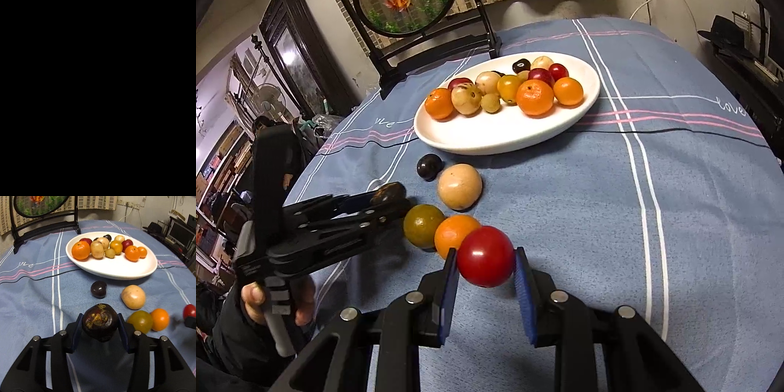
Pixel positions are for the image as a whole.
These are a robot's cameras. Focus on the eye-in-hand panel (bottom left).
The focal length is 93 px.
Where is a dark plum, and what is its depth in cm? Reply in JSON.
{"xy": [98, 291], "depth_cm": 16.0}
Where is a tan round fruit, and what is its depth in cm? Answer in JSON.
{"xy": [133, 296], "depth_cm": 14.4}
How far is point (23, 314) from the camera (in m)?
0.126
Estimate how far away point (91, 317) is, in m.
0.105
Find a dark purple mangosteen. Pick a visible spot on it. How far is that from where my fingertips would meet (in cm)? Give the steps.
Where the fingertips would meet: at (99, 315), depth ≈ 13.1 cm
Dark purple mangosteen: at (100, 322), depth ≈ 10.1 cm
Forward = object depth − fingertip depth = 10.1 − 13.1 = -3.0 cm
Right of the fingertips ≈ 0.1 cm
Down from the fingertips ≈ 0.0 cm
Straight-line distance = √(forward² + right² + down²) = √((-3.0)² + 0.1² + 0.0²) = 3.0 cm
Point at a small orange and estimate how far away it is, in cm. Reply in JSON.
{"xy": [160, 319], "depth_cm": 11.7}
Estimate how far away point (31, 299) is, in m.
0.140
